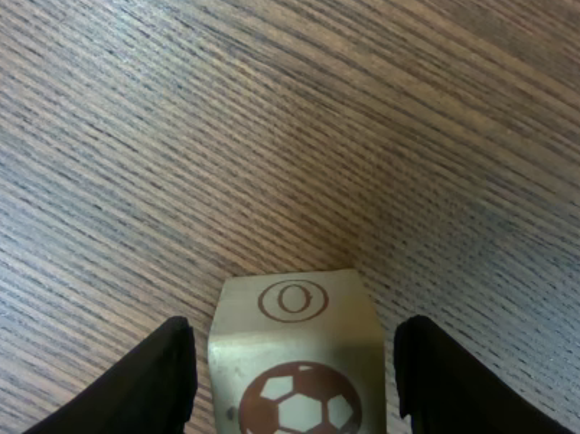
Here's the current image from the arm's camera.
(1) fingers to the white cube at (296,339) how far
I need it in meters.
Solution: 0.02 m.
